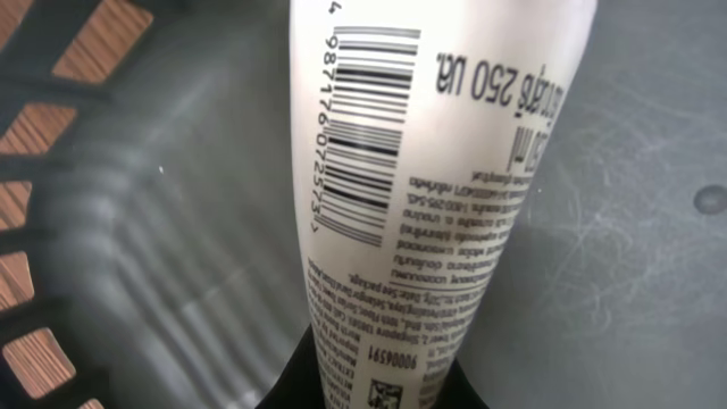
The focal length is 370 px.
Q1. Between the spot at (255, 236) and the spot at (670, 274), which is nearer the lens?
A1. spot at (670, 274)

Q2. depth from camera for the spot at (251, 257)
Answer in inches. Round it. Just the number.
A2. 5

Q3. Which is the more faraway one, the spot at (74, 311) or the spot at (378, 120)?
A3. spot at (74, 311)

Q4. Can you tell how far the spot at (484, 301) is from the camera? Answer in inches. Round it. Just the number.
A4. 4

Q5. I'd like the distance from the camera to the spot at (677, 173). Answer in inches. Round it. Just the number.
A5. 3

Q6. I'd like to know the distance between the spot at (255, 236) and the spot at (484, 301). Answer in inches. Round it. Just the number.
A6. 3

